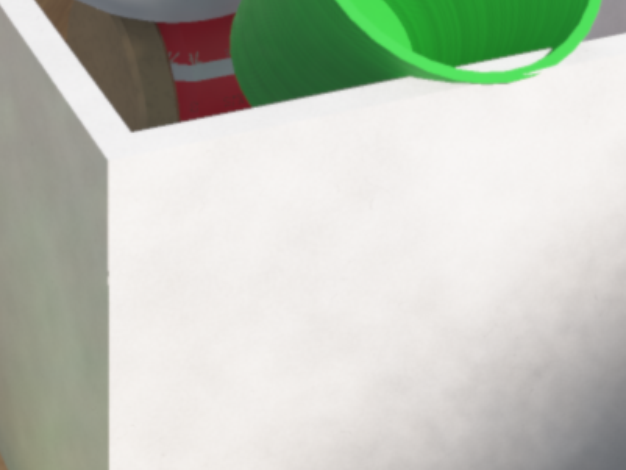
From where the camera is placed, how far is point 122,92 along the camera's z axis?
54.6cm

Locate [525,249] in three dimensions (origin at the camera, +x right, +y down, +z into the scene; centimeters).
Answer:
(5.4, 0.4, 39.1)

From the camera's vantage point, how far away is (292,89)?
1.274 feet

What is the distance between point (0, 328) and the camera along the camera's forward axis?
1.449ft

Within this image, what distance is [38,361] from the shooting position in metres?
0.41

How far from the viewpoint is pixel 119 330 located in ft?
1.12

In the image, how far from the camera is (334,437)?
1.308 ft

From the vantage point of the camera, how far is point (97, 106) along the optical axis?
0.33 m

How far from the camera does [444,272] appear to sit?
1.253ft

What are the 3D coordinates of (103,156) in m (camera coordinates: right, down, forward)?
(-0.043, -0.016, 0.317)

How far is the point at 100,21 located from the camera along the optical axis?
1.808ft

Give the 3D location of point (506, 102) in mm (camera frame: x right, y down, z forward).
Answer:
(45, -31, 358)
